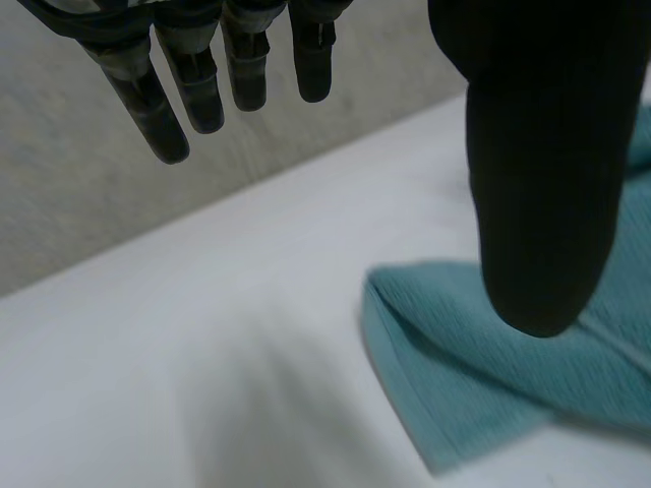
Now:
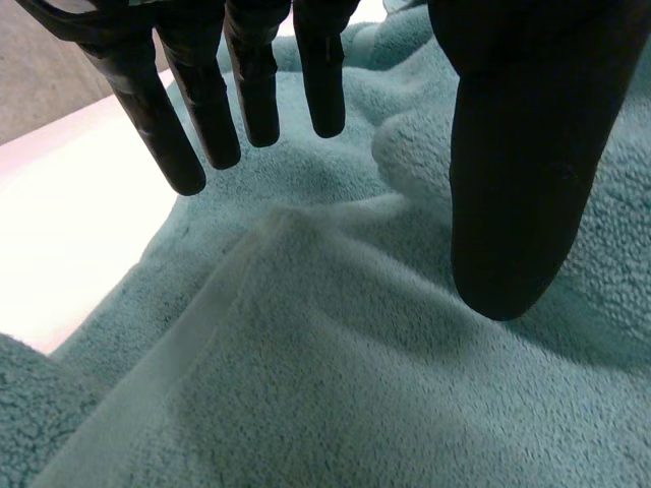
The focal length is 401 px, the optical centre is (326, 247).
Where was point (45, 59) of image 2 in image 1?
[222, 153]
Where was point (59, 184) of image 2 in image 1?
[231, 263]
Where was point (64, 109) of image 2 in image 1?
[228, 190]
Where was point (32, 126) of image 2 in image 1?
[202, 203]
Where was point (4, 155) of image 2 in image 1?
[184, 228]
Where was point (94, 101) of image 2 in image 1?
[250, 184]
